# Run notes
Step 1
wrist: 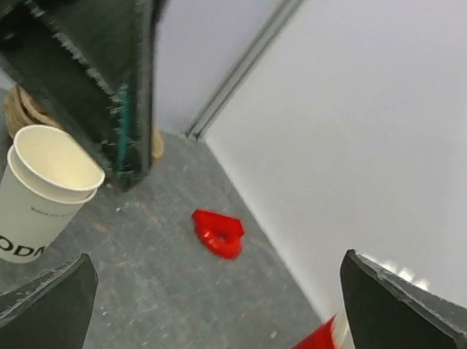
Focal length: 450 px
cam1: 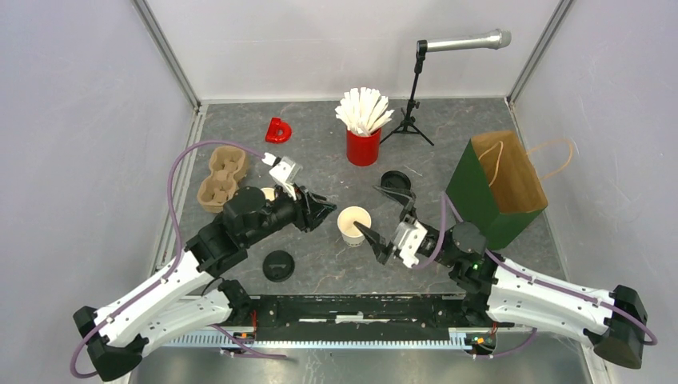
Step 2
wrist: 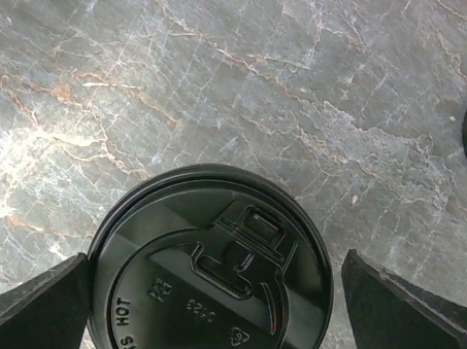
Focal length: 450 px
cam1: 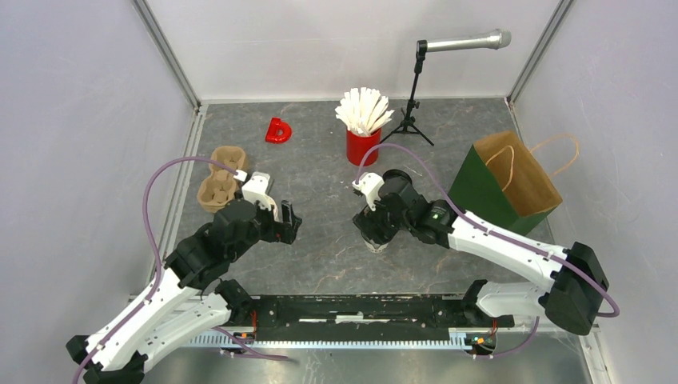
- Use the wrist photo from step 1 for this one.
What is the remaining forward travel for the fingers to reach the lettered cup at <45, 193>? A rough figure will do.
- 18 cm
